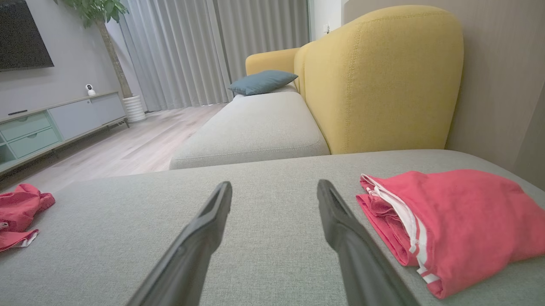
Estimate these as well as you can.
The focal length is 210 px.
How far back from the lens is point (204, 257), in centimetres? I'd estimate 7.1 cm.
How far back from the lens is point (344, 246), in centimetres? I'd estimate 7.4 cm.
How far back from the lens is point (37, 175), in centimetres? I'd estimate 171.7 cm.
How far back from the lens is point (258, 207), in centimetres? I'd estimate 33.1 cm.
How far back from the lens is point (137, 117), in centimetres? I'd estimate 325.5 cm.
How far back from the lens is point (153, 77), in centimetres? I'd estimate 383.2 cm.
